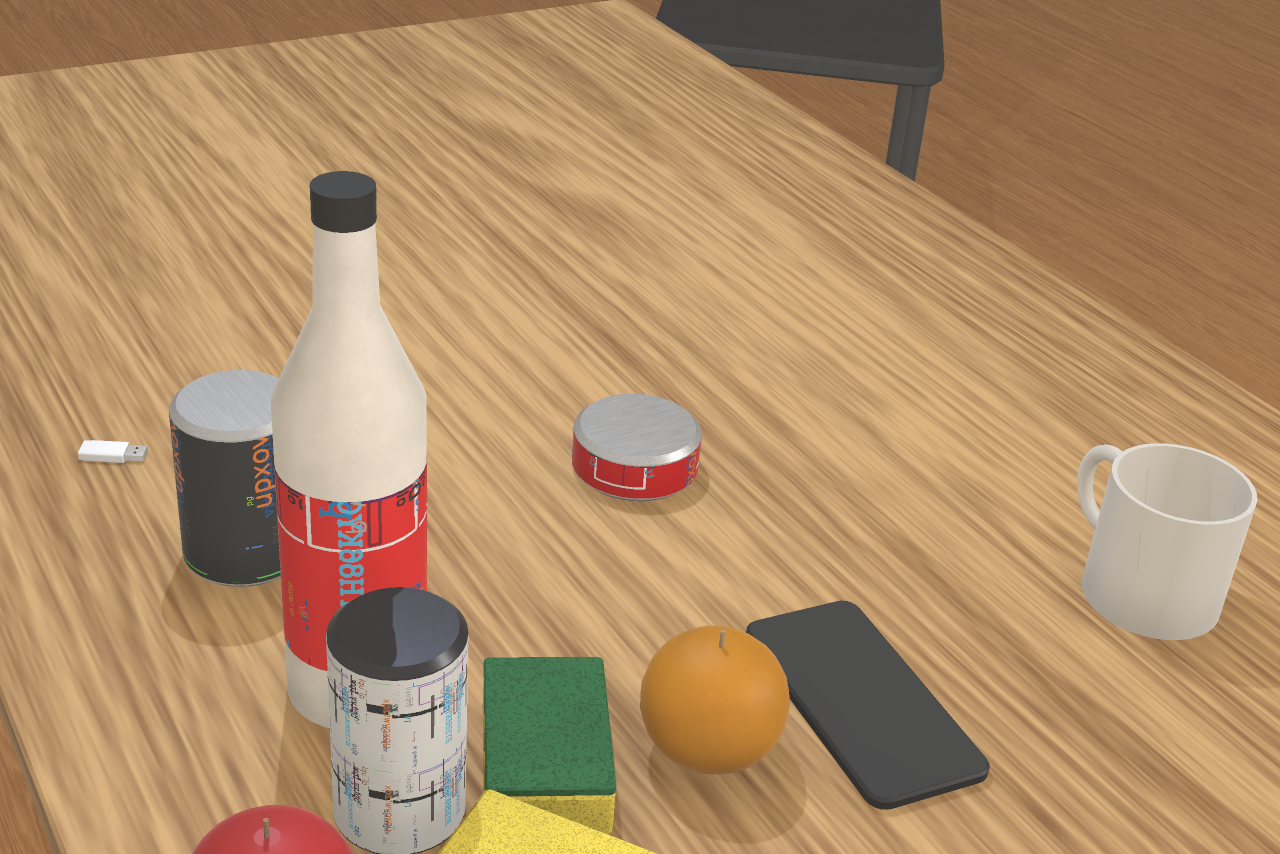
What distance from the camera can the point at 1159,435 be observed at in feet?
3.97

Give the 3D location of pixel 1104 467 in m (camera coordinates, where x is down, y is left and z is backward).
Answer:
(0.028, -0.323, -1.169)

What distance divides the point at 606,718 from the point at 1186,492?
1.359 ft

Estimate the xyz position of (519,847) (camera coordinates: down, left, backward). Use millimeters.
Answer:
(196, 56, -784)

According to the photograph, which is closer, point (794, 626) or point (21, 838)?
point (794, 626)

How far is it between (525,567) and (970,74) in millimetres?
2982

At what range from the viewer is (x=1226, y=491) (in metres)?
1.03

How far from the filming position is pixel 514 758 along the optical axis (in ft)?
2.76

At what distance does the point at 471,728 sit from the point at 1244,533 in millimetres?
464

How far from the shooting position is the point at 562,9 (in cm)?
189.3

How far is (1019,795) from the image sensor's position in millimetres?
893

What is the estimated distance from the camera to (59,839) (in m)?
0.82

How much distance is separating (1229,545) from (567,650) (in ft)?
1.28

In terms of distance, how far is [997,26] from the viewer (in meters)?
4.05

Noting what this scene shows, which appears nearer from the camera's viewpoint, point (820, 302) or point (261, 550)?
point (261, 550)

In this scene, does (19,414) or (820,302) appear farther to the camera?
(820,302)

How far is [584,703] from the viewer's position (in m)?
0.88
